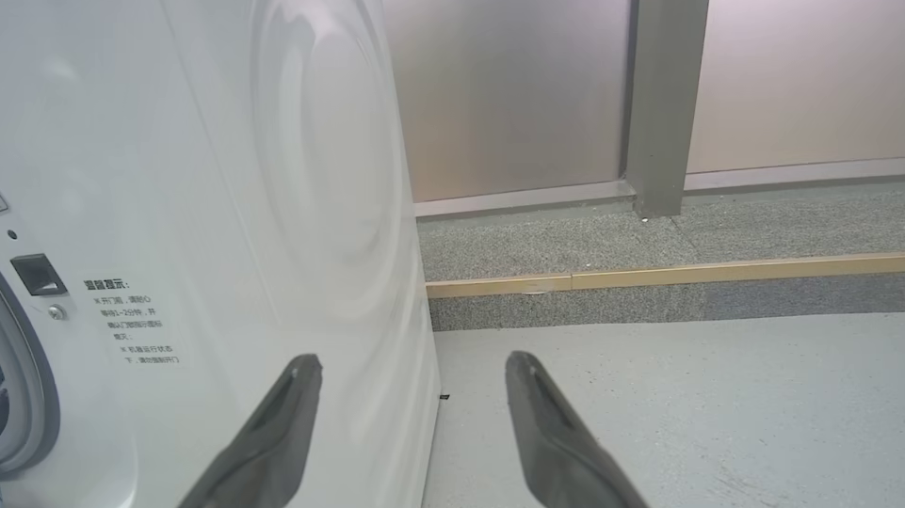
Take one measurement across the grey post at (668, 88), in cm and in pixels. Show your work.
Actual size ≈ 12.3 cm
Edges: (630, 86), (695, 90)
Apparent size = sqrt((695 - 630)^2 + (90 - 86)^2) = 65 px
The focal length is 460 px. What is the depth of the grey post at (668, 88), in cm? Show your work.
Distance = focal length * actual size / apparent size = 460 * 12.3 / 65 = 87.0 cm
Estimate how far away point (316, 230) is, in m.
0.32
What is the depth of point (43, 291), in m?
0.23
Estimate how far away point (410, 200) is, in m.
0.60
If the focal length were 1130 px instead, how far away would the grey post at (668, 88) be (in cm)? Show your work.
Distance = focal length * actual size / apparent size = 1130 * 12.3 / 65 = 213.8 cm
